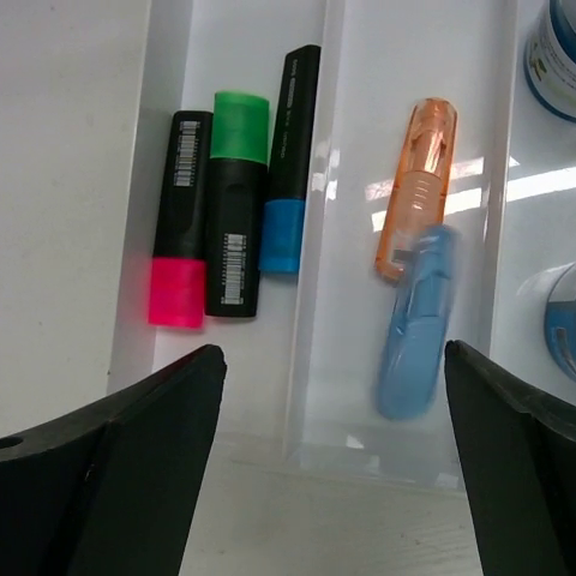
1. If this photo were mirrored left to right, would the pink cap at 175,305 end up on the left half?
No.
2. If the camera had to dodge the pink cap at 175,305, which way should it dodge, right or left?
Right.
